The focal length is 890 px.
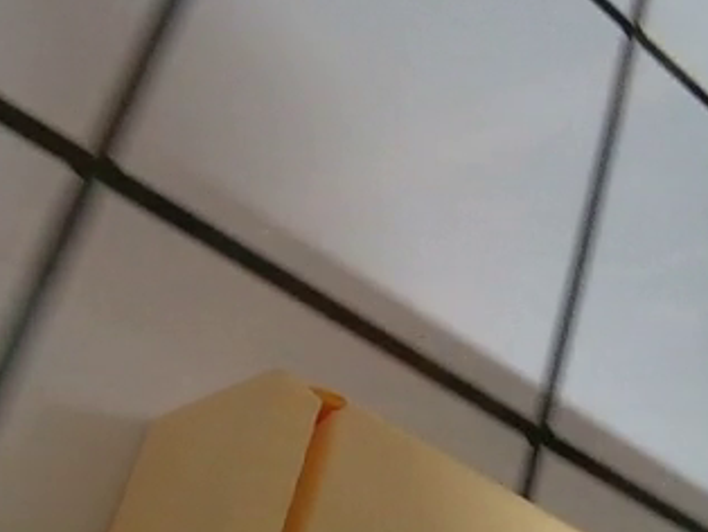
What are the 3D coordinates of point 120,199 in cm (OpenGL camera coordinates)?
(-3.5, 1.0, -13.1)

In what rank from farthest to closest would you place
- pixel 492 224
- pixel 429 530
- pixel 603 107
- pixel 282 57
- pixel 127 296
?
pixel 603 107 → pixel 492 224 → pixel 282 57 → pixel 127 296 → pixel 429 530

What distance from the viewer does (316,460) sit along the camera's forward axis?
0.093m

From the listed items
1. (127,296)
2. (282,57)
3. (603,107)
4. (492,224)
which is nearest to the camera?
(127,296)

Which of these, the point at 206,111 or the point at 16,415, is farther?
the point at 206,111

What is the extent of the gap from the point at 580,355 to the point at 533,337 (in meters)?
0.014

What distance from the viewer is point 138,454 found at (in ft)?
0.410

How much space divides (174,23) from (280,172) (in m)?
0.029

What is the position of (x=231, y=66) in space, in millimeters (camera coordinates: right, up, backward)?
(-20, 33, -147)

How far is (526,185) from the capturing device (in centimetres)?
18.7

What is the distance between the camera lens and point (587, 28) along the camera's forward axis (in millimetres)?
208

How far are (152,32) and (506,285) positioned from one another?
8.3cm

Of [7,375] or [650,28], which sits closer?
[7,375]

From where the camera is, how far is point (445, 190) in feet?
0.566

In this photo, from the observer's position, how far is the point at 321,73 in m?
0.159

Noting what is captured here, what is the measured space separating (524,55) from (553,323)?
0.056m

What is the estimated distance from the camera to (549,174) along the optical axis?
19.1cm

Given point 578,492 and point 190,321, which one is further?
point 578,492

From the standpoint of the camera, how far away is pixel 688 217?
219 mm

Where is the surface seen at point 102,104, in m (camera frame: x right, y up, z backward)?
(-0.038, 0.024, -0.131)

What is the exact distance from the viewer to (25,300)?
0.119 meters

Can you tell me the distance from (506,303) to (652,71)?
7.9cm
